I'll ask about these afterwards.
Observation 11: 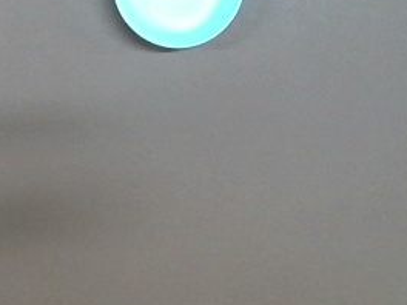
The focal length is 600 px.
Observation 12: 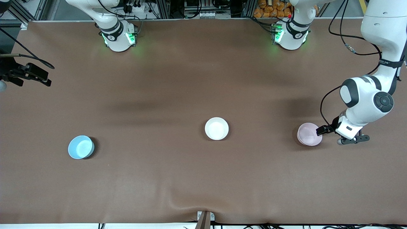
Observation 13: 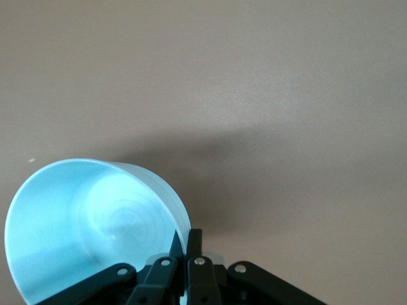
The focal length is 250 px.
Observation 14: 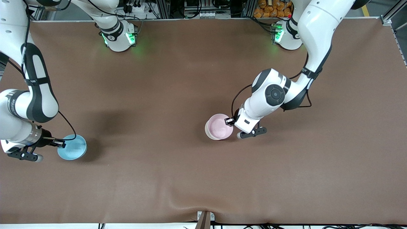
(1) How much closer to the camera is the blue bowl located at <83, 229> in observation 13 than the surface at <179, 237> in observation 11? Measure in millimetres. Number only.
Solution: 437
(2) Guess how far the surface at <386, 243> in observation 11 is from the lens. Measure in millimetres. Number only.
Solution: 663
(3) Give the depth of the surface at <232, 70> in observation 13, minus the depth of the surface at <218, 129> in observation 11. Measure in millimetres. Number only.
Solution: -355
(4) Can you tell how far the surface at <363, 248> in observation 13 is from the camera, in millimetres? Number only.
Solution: 271
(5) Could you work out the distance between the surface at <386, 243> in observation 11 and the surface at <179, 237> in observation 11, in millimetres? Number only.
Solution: 215
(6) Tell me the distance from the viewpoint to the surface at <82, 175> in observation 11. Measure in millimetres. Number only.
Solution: 601
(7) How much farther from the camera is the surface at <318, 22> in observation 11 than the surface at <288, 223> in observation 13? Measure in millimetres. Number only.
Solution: 335
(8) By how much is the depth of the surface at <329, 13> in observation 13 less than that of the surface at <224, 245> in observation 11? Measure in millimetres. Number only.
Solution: 388
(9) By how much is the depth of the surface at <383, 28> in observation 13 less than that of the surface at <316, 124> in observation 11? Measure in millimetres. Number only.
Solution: 377
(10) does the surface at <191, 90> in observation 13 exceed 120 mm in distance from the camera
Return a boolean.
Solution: true
